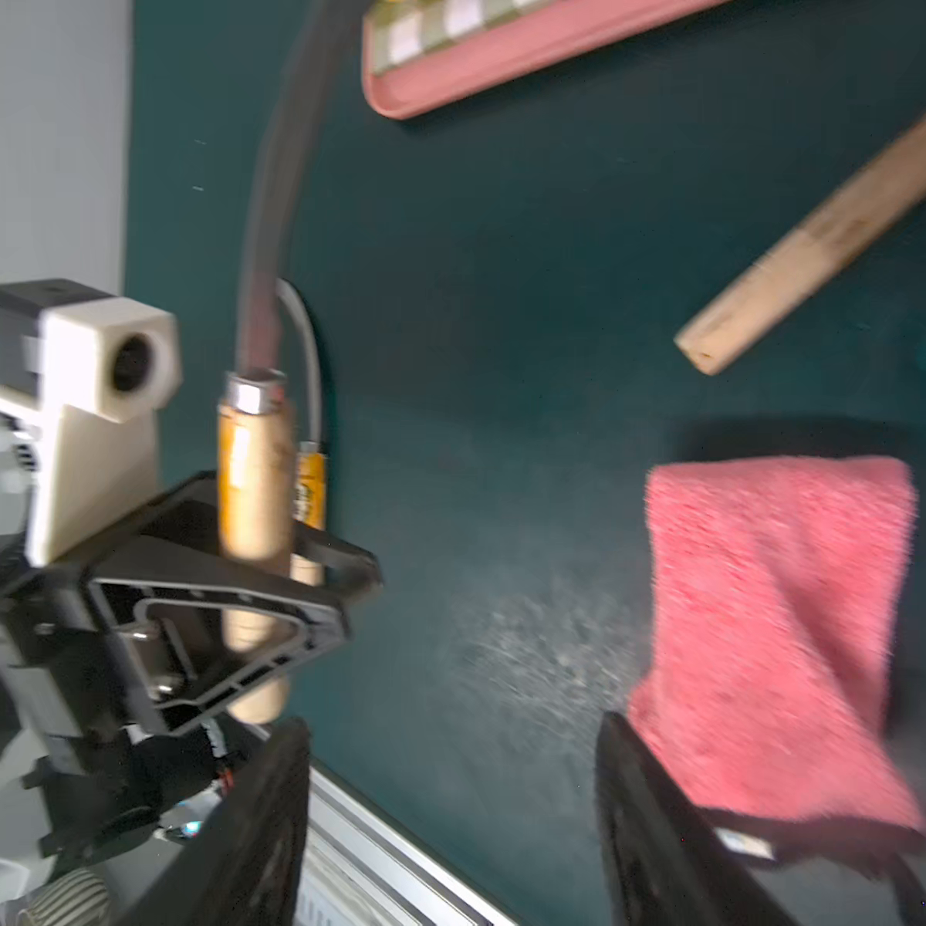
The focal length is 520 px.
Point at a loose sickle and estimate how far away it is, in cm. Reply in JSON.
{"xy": [839, 232], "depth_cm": 21.6}
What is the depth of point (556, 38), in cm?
30.0
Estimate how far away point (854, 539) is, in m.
0.191
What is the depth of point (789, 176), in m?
0.242
